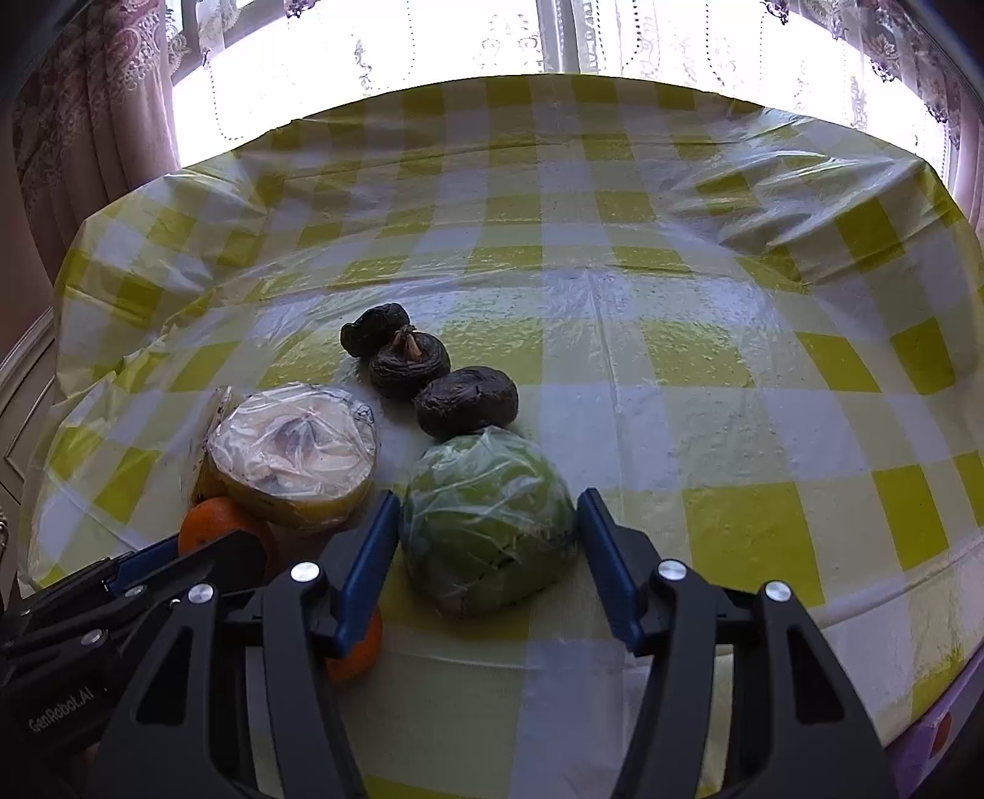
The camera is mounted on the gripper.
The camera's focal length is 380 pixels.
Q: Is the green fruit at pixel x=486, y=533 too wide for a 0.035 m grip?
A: Yes
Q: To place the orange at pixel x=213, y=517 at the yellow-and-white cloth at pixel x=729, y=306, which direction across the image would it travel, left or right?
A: right
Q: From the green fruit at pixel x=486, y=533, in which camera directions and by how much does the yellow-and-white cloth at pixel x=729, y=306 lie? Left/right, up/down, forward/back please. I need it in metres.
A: 0.160 to the right, 0.100 up, 0.111 forward
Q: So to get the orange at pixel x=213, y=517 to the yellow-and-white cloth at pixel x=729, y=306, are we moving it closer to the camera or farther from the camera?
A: farther
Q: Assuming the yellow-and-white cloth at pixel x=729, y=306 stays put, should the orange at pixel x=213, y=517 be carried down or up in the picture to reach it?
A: up
